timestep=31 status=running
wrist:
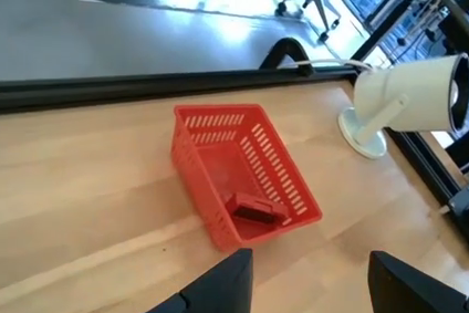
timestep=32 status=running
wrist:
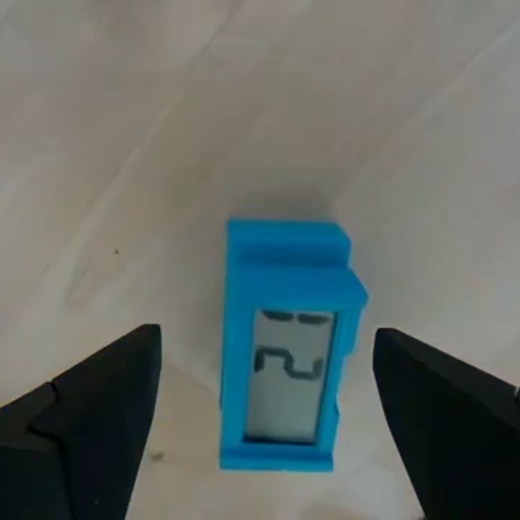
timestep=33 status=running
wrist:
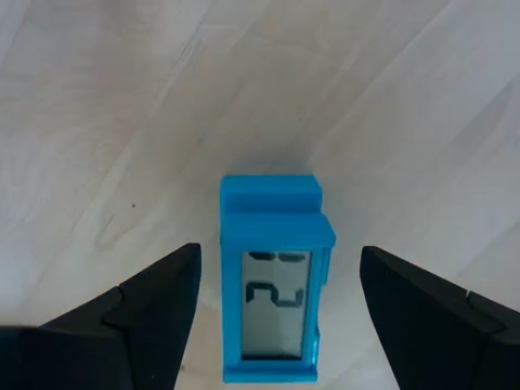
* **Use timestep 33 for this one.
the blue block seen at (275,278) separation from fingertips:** 8 mm.
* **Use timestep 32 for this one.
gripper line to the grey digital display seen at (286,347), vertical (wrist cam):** 9 mm down.
